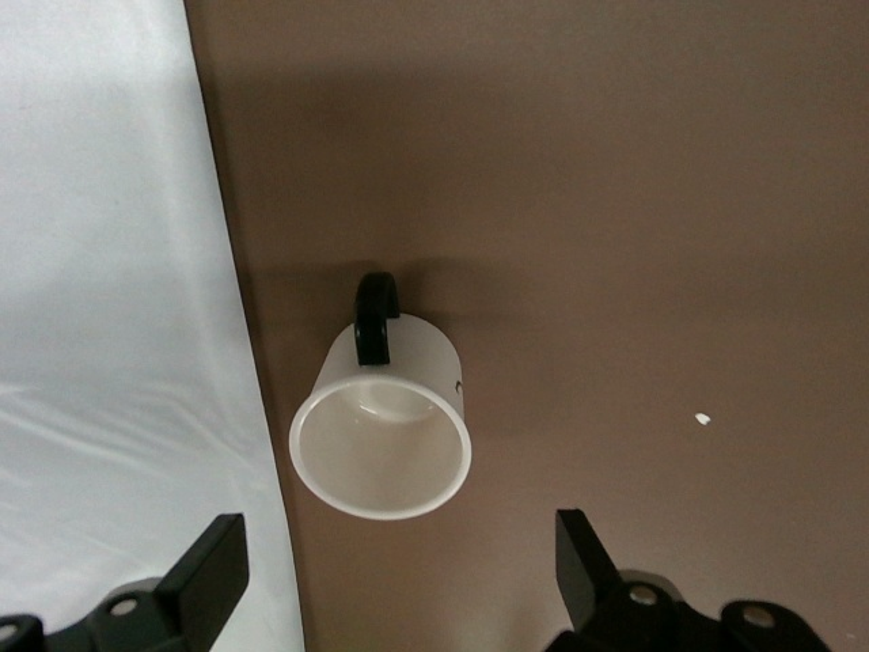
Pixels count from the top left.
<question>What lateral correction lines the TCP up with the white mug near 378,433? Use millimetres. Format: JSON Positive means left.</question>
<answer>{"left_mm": 29}</answer>
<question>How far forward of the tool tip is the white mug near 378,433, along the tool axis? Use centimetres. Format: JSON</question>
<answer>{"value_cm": 20}</answer>
